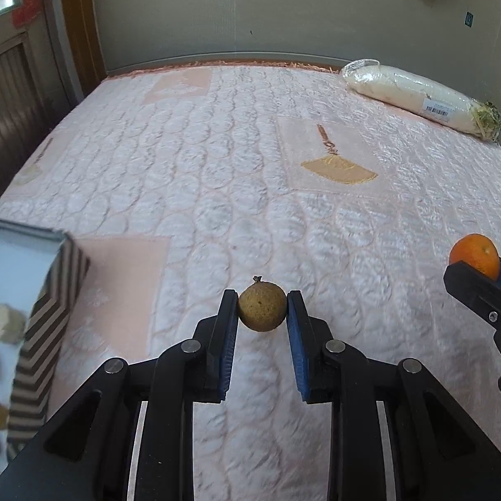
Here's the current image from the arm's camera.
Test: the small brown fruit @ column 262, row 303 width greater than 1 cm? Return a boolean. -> True
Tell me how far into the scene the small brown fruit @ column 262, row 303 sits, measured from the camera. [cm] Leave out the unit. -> 10.8
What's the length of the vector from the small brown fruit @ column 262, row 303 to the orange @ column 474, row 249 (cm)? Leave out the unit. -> 11.3
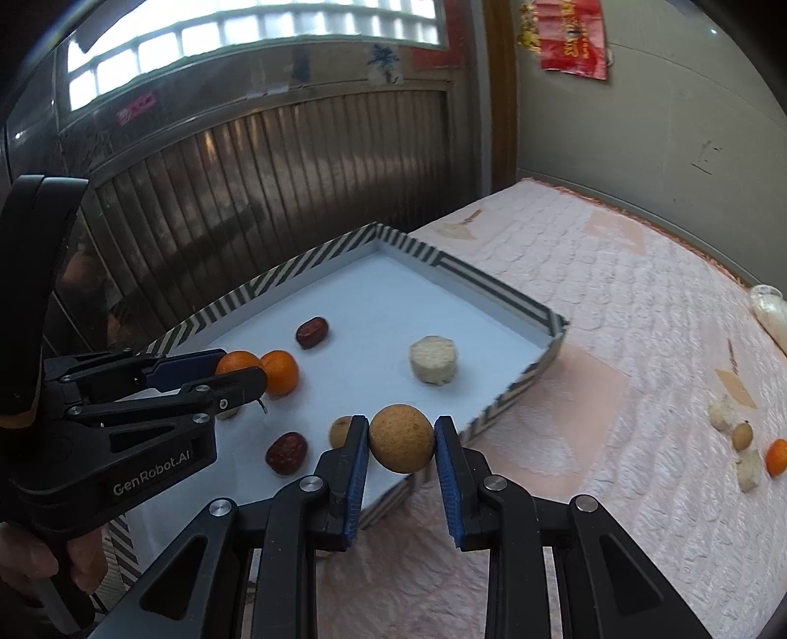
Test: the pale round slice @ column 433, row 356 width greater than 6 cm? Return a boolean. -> False
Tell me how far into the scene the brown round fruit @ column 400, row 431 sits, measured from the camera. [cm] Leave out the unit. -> 10.7
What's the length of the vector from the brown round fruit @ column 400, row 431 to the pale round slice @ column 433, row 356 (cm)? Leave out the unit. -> 8.9
